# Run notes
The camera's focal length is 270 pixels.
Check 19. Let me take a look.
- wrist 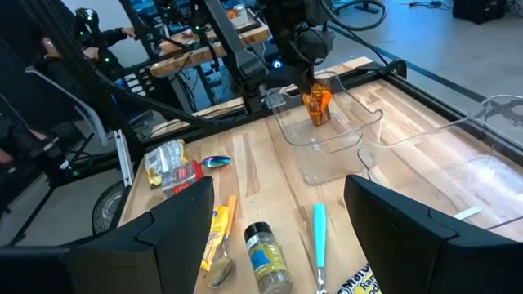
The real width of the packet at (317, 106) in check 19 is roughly 0.062 m.
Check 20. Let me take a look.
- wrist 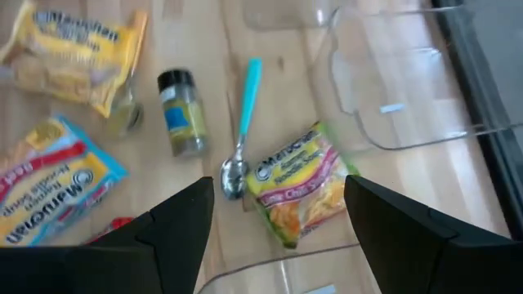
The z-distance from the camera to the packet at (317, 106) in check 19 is 0.621 m.
